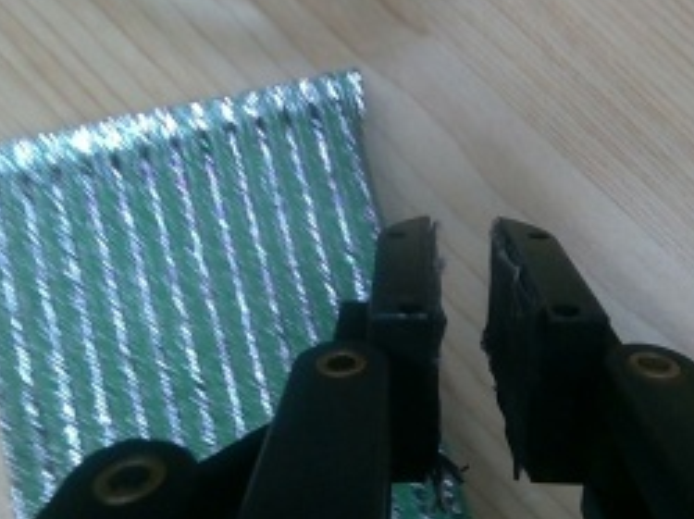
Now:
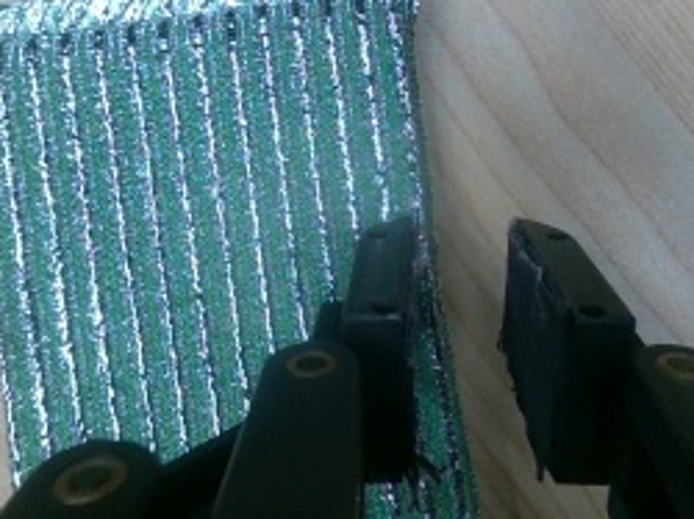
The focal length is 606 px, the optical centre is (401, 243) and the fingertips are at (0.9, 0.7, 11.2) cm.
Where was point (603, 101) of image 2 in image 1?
[523, 171]
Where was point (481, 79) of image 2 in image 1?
[421, 164]
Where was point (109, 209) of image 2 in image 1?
[108, 317]
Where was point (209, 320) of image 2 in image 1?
[211, 406]
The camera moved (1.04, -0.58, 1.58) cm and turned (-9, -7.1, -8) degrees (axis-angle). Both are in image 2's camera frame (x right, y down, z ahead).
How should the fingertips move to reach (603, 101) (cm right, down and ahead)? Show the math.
In image 1: (523, 171)
Lens distortion: small
Without the rotation = (523, 171) rotated by (9, 7.1, 8) degrees = (625, 92)
Shift in x = 625 - 603 = 22 px
Pixels from centre = 625 - 401 = 224 px
Depth = (focal length * move right - pixels from centre * move ahead) / shift = (606 * 1.04 - 224 * 1.58) / 22 = (630.24 - 353.92) / 22 = 276.32 / 22 = 12.6 cm
Right of the camera = (x - centre x) * depth / focal length = (603 - 401) * 12.6 / 606 = 4.2 cm
Down from the camera = (y - centre y) * depth / focal length = (101 - 243) * 12.6 / 606 = -3.0 cm
Offset = (right, down, depth) - fingertips = (4.2, -3.0, 12.6) - (0.9, 0.7, 11.2) = (3.3, -3.7, 1.4) cm
Is that point where the fingertips would close? no
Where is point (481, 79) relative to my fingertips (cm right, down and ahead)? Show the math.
In image 1: (421, 164)
Lens distortion: small
Without the rotation = (421, 164) rotated by (9, 7.1, 8) degrees = (517, 72)
Shift in x = 517 - 481 = 36 px
Pixels from centre = 517 - 401 = 116 px
Depth = (focal length * move right - pixels from centre * move ahead) / shift = (606 * 1.04 - 116 * 1.58) / 36 = (630.24 - 183.28) / 36 = 446.96 / 36 = 12.4 cm
Right of the camera = (x - centre x) * depth / focal length = (481 - 401) * 12.4 / 606 = 1.6 cm
Down from the camera = (y - centre y) * depth / focal length = (79 - 243) * 12.4 / 606 = -3.4 cm
Offset = (right, down, depth) - fingertips = (1.6, -3.4, 12.4) - (0.9, 0.7, 11.2) = (0.7, -4.1, 1.2) cm
Is that point where the fingertips would close? no
